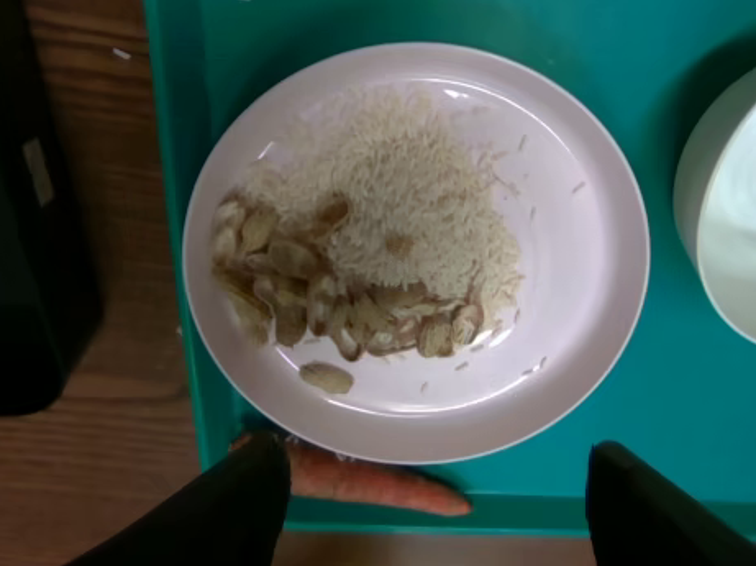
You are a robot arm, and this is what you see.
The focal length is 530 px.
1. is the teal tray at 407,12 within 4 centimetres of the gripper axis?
Nope
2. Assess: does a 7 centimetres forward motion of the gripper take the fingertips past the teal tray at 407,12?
Nope
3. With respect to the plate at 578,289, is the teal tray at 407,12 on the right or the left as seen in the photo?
left
